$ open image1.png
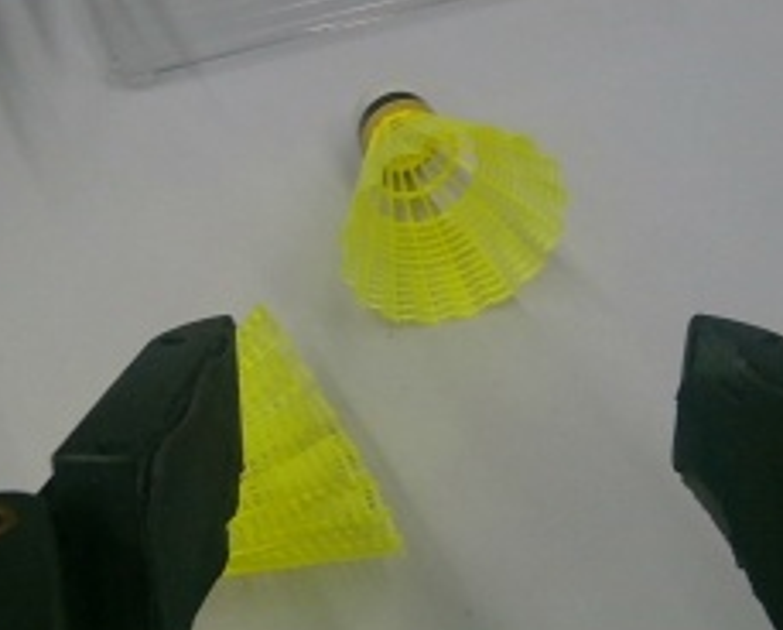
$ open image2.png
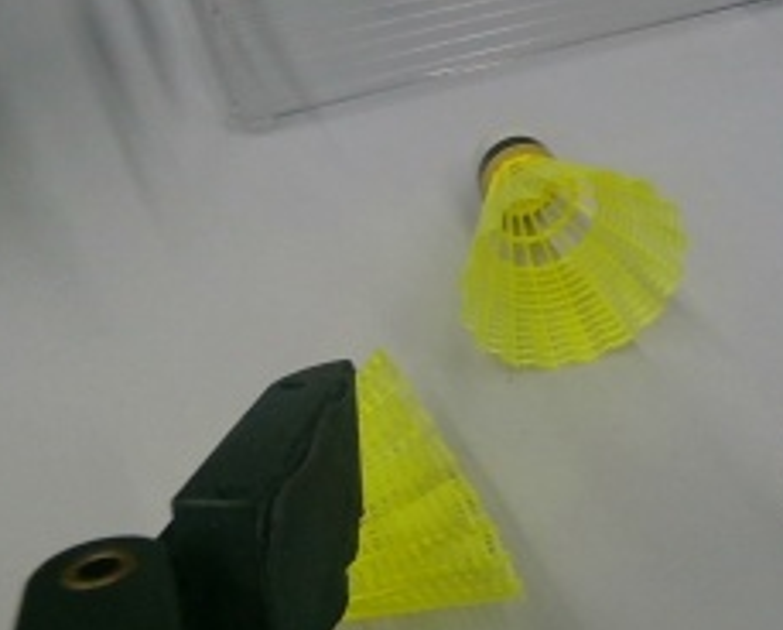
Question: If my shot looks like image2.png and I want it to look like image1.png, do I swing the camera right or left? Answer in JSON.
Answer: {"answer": "right"}

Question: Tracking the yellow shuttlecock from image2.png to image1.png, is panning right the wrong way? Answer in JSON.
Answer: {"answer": "yes"}

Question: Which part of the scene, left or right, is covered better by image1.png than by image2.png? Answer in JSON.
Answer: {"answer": "right"}

